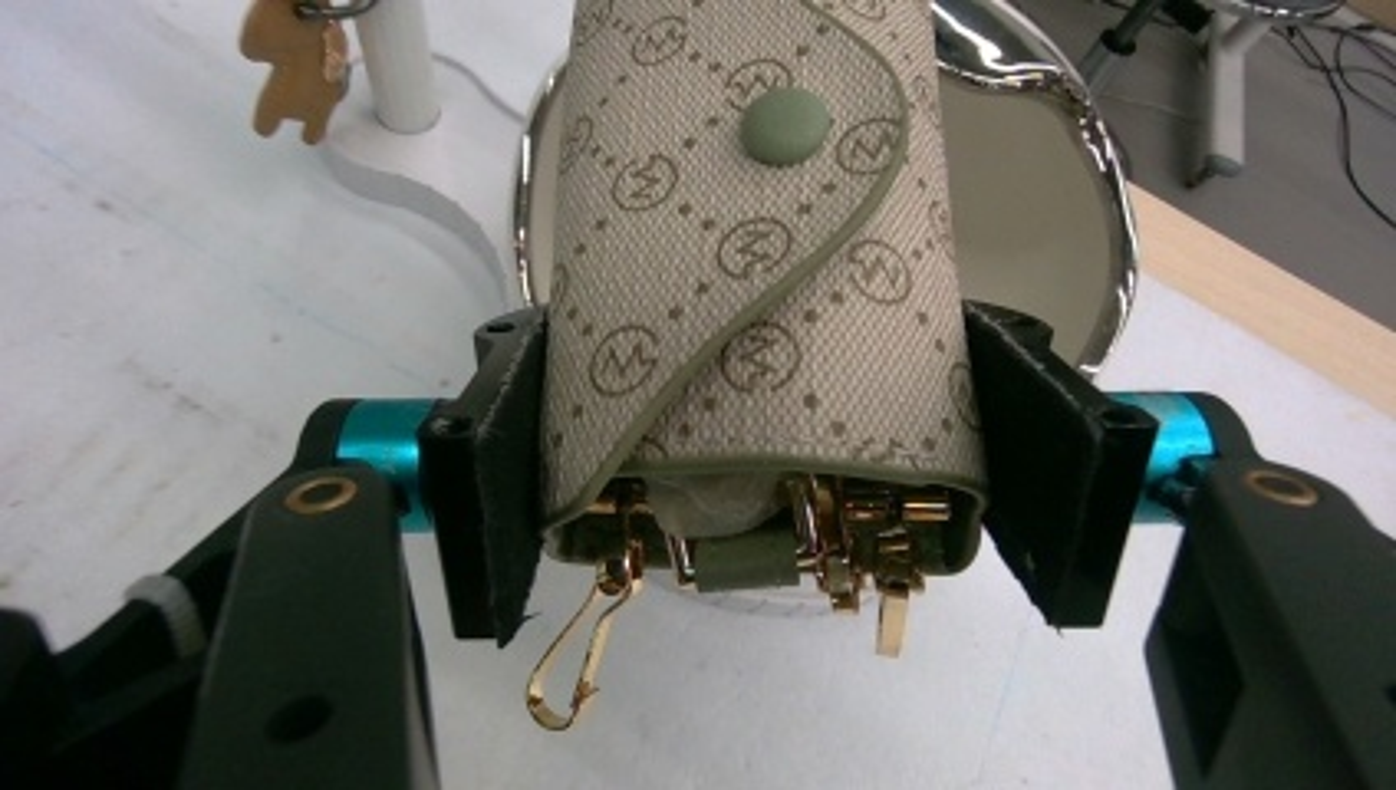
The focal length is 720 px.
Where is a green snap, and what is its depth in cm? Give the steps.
Location: (788, 123)
Edges: (742, 128), (828, 128)
Size in pixels = 828 - 742 = 86 px
Actual size ~ 1.0 cm
Depth = focal length * actual size / size in pixels = 720 * 1.0 / 86 = 8.4 cm
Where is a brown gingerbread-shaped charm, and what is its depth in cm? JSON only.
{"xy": [304, 44], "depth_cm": 18.5}
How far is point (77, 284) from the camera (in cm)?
19.9
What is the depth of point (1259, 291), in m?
0.334
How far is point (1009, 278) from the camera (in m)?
0.198
